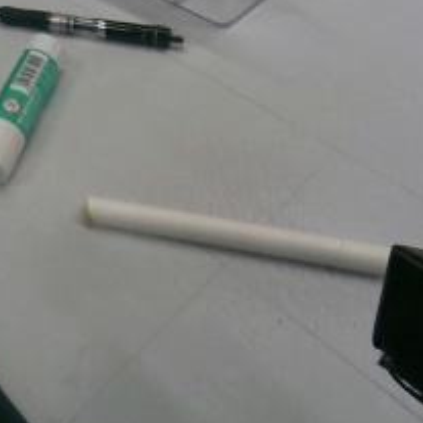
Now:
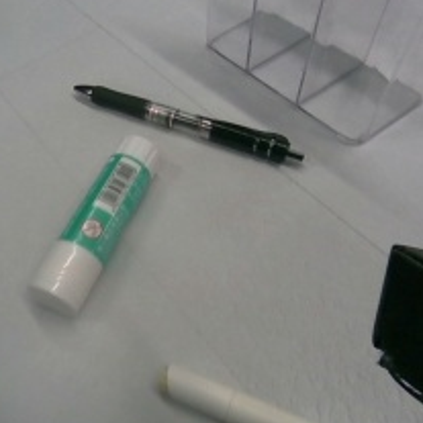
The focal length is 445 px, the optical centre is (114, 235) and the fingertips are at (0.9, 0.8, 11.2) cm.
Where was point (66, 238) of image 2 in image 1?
out of view
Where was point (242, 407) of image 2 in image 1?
[148, 215]
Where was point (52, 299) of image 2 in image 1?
out of view
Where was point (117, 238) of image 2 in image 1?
[35, 119]
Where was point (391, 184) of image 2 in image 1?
[255, 54]
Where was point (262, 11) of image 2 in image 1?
out of view
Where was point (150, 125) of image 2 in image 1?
[54, 34]
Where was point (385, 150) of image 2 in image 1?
[248, 29]
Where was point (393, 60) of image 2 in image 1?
out of view
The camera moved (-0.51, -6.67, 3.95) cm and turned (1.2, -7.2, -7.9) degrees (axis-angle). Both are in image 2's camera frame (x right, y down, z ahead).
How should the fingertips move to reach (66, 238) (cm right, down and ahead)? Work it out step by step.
Match in image 1: out of view, so can't triangulate
Depth ~ 20.3 cm
Right of the camera = (x - centre x) * depth / focal length = (66 - 114) * 20.3 / 445 = -2.2 cm
Down from the camera = (y - centre y) * depth / focal length = (238 - 235) * 20.3 / 445 = 0.1 cm
Offset = (right, down, depth) - fingertips = (-2.2, 0.1, 20.3) - (0.9, 0.8, 11.2) = (-3.1, -0.7, 9.1) cm
Between the fingers? no
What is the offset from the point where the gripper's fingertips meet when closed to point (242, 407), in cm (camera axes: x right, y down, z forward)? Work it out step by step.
Match in image 1: (148, 215)
Lens distortion: small
Corrected for the turn = (148, 215) rotated by (-1.2, 7.2, 7.9) degrees = (207, 233)
Parallax in y = 233 - 407 = -174 px
Pixels from centre = 233 - 235 = -2 px
Depth = (focal length * move down - pixels from centre * move ahead) / parallax = (445 * (-6.67) - (-2) * 3.95) / (-174) = (-2968.15 - (-7.9)) / (-174) = -2960.25 / (-174) = 17.0 cm
Right of the camera = (x - centre x) * depth / focal length = (242 - 114) * 17.0 / 445 = 4.9 cm
Down from the camera = (y - centre y) * depth / focal length = (407 - 235) * 17.0 / 445 = 6.6 cm
Offset = (right, down, depth) - fingertips = (4.9, 6.6, 17.0) - (0.9, 0.8, 11.2) = (4.0, 5.8, 5.8) cm
Between the fingers? no
